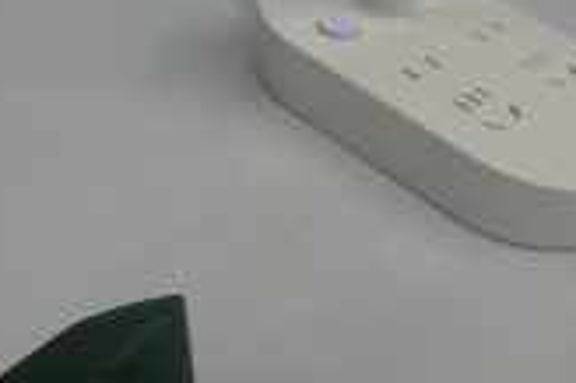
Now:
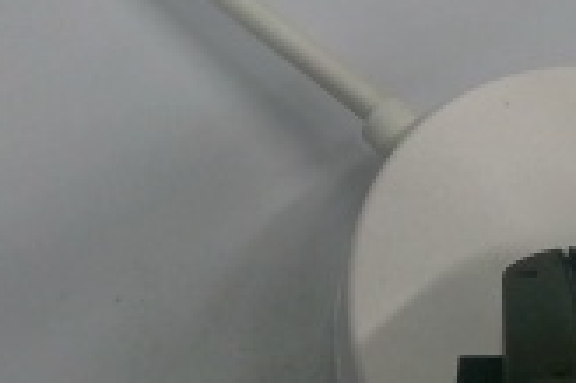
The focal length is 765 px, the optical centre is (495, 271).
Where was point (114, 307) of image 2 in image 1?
[161, 39]
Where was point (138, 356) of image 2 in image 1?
[172, 53]
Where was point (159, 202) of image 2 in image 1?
[178, 12]
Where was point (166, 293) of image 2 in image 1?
[183, 37]
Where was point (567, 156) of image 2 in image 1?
out of view
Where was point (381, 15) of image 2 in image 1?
out of view
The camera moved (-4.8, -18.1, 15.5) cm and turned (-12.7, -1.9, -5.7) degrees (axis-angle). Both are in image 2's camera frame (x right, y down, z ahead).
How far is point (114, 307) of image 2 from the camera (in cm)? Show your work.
In image 1: (161, 39)
Lens distortion: small
Corrected for the turn = (161, 39) rotated by (12.7, 1.9, 5.7) degrees = (193, -193)
Parallax in y = -193 - 307 = -500 px
Pixels from centre = -193 - 271 = -464 px
Depth = (focal length * move down - pixels from centre * move ahead) / parallax = (765 * (-18.1) - (-464) * 15.5) / (-500) = (-13846.5 - (-7192)) / (-500) = -6654.5 / (-500) = 13.3 cm
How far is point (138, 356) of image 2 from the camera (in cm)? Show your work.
In image 1: (172, 53)
Lens distortion: small
Corrected for the turn = (172, 53) rotated by (12.7, 1.9, 5.7) degrees = (205, -175)
Parallax in y = -175 - 356 = -531 px
Pixels from centre = -175 - 271 = -446 px
Depth = (focal length * move down - pixels from centre * move ahead) / parallax = (765 * (-18.1) - (-446) * 15.5) / (-531) = (-13846.5 - (-6913)) / (-531) = -6933.5 / (-531) = 13.1 cm
